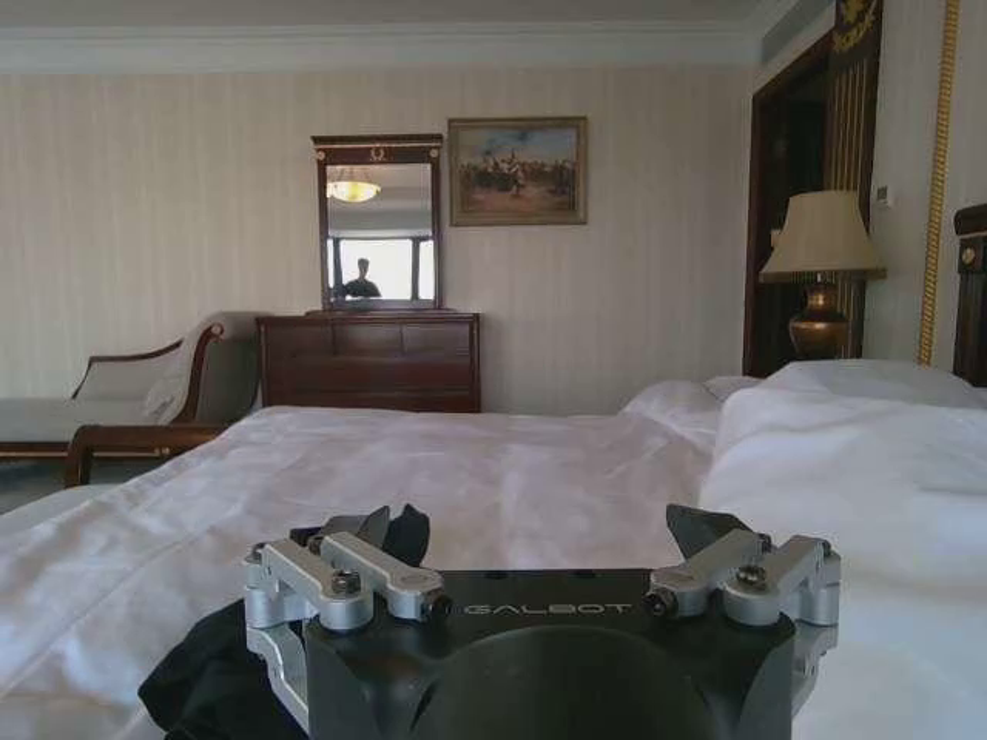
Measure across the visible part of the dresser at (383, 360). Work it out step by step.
True span ≈ 112.4 cm
Edges: (261, 360), (478, 360)
Span in pixels = 478 − 261 = 217 px
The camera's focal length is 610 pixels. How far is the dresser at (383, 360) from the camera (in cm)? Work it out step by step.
Distance from the camera = focal length × true span / span in pixels = 610 × 112.4 / 217 = 316.0 cm
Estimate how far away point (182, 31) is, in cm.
335.8
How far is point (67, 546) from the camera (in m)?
0.754
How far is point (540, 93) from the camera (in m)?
3.437
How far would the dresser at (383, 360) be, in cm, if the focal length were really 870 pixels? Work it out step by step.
Distance from the camera = focal length × true span / span in pixels = 870 × 112.4 / 217 = 450.6 cm
